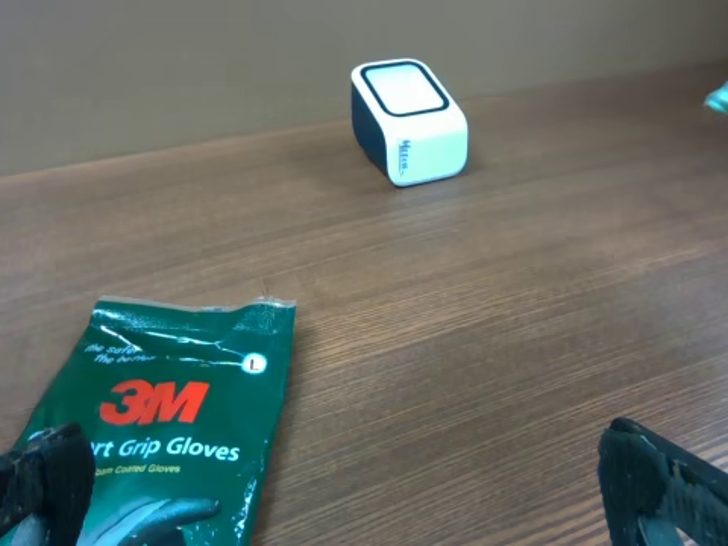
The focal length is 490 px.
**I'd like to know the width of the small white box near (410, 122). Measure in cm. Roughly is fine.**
11 cm

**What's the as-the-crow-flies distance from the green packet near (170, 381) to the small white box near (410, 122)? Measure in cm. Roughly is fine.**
32 cm

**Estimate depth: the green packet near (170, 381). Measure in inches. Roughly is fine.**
11 in

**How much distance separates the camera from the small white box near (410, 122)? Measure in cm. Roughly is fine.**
46 cm

